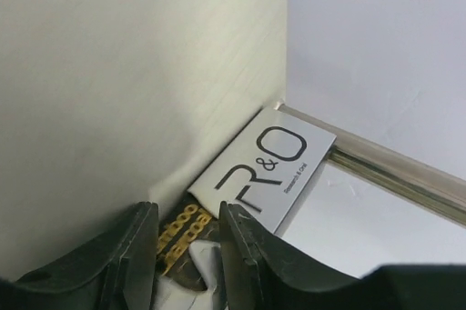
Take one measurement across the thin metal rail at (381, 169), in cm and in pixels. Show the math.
Real size ≈ 2.2 cm
Endpoints: (375, 183), (391, 150)
Apparent size = sqrt((391 - 375)^2 + (183 - 150)^2) = 37 px
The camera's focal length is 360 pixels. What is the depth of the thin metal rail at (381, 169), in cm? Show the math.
Depth = focal length * real size / apparent size = 360 * 2.2 / 37 = 21.4 cm
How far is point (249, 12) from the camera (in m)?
0.152
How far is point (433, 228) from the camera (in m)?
0.298
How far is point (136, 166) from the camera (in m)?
0.128
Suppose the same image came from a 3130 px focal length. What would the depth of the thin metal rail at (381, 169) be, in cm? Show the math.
Depth = focal length * real size / apparent size = 3130 * 2.2 / 37 = 186.1 cm
